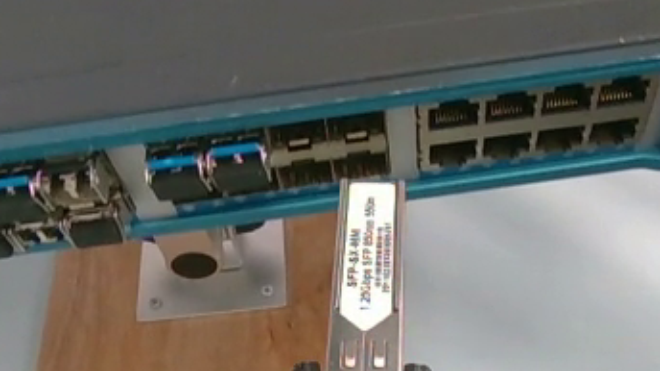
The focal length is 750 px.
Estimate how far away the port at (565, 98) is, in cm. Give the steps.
Physical span ≈ 1.2 cm
Opposite edges: (542, 101), (592, 96)
Span in pixels = √((592 - 542)² + (101 - 96)²) = 50 px
Depth = focal length × physical span / span in pixels = 750 × 1.2 / 50 = 18.0 cm
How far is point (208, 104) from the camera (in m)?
0.172
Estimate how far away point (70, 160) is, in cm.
17.7
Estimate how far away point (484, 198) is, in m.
0.550
